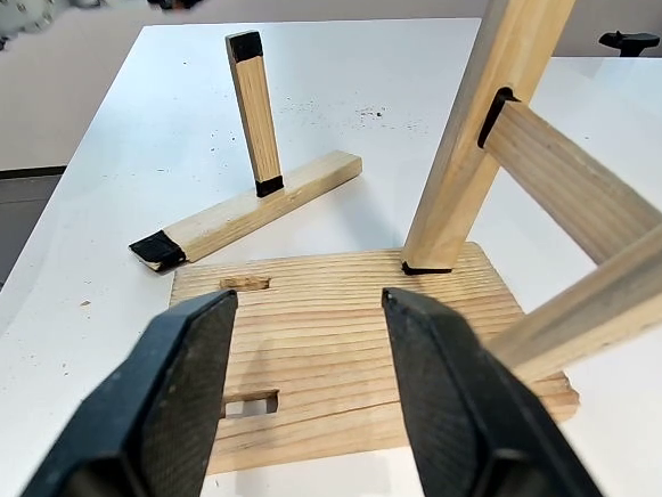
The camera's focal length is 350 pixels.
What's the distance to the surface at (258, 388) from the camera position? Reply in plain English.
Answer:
It's 17.9 cm away.
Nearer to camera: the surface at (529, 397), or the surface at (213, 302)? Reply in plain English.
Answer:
The closer one is the surface at (529, 397).
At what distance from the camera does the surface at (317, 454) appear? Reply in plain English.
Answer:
I'd estimate 16.7 cm.
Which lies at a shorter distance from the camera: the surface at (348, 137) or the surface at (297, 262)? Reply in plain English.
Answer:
The surface at (297, 262), it seems.
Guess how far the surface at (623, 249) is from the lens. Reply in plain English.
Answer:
It's about 12.2 cm away.
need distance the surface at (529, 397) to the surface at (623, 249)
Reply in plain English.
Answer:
About 9.5 cm, straight-line.
